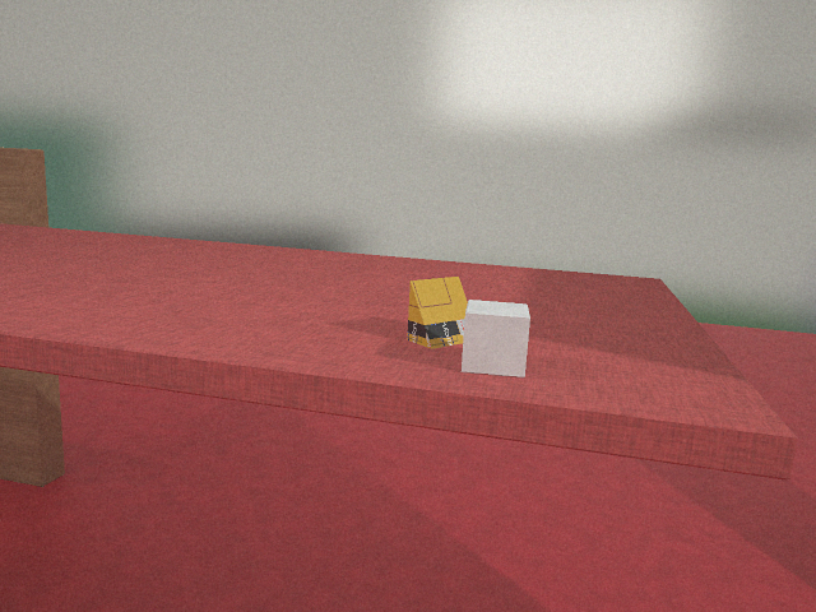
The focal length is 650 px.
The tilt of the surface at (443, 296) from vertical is 32 degrees.
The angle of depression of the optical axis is 12 degrees.
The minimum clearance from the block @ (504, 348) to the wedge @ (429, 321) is 3 cm.
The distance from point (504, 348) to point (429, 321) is 9 cm.
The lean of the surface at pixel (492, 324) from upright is 0 degrees.
